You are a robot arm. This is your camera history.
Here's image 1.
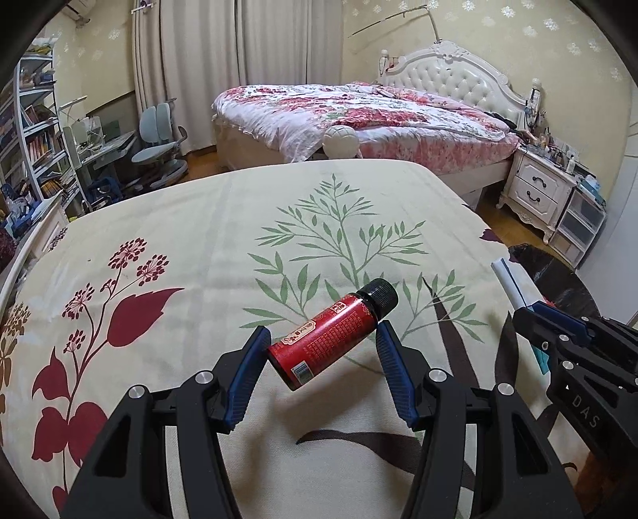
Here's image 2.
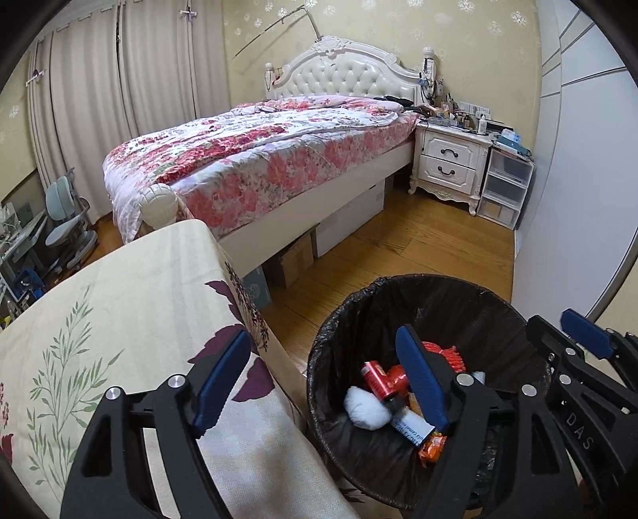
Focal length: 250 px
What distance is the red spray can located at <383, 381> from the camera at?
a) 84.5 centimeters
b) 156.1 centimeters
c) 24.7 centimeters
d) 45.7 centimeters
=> c
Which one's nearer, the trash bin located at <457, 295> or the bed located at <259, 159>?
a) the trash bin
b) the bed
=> a
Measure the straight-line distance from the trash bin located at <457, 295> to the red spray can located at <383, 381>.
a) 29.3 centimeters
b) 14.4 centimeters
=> b
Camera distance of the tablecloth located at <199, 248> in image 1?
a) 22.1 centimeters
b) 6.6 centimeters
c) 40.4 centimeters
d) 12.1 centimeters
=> a
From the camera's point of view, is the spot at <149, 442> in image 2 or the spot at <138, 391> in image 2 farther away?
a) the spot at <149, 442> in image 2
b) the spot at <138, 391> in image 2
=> b
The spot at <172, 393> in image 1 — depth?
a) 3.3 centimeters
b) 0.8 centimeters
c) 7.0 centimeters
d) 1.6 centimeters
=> c
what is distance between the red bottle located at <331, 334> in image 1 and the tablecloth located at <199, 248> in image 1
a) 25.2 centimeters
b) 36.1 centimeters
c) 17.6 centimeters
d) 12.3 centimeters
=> c
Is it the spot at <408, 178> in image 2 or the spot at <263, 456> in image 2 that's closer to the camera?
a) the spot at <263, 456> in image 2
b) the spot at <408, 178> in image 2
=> a
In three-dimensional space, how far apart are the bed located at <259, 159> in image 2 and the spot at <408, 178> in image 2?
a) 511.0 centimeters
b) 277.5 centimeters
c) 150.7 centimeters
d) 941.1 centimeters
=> c
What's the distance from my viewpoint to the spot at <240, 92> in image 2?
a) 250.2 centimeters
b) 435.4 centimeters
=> a
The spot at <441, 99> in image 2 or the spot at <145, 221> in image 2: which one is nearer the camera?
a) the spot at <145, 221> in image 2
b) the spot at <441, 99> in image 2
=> a
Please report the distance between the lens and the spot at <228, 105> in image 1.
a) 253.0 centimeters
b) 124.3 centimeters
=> b
